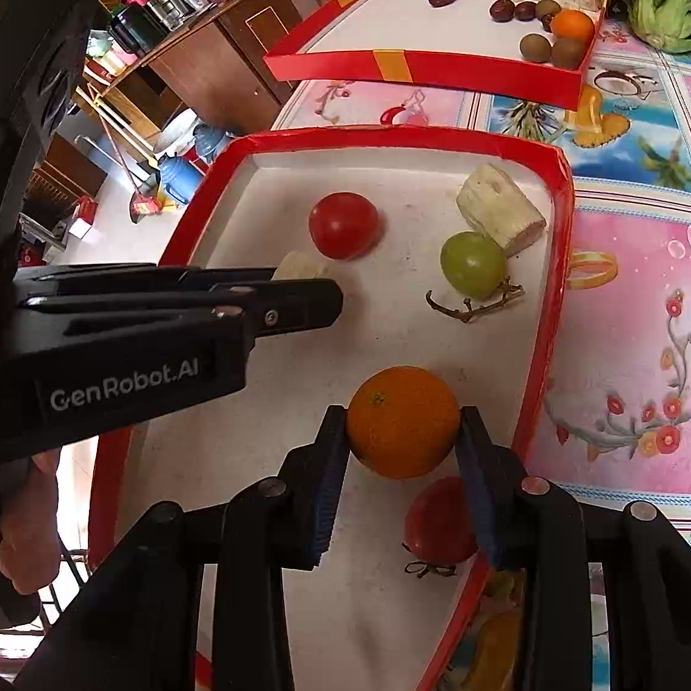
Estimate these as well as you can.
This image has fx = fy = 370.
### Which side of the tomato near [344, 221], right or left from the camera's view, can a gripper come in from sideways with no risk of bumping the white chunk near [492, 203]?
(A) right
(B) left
B

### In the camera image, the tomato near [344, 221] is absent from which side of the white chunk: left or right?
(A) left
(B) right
B

